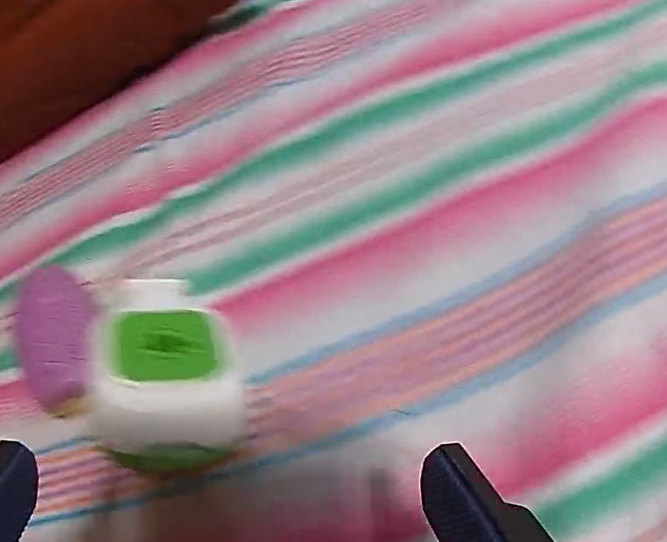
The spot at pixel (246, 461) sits 6.8 inches from the camera.
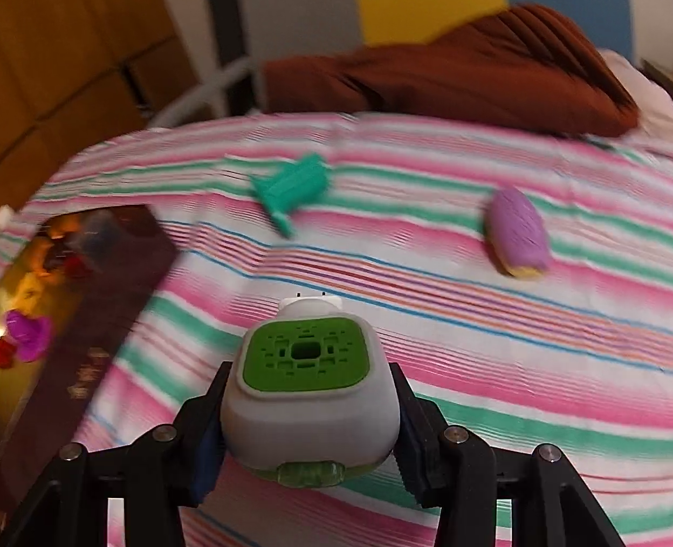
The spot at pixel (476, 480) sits 2.3 inches from the camera.
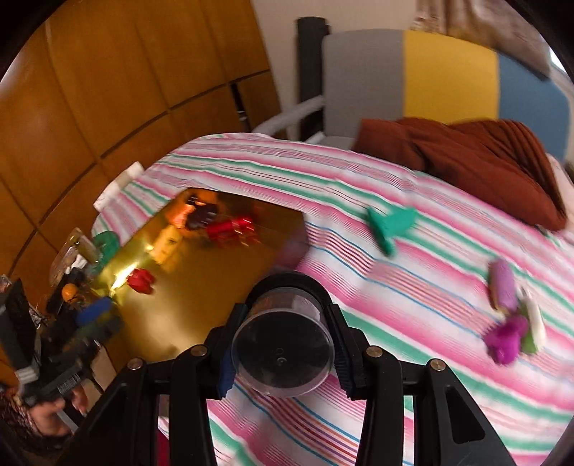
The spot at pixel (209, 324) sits 9.3 inches from the camera.
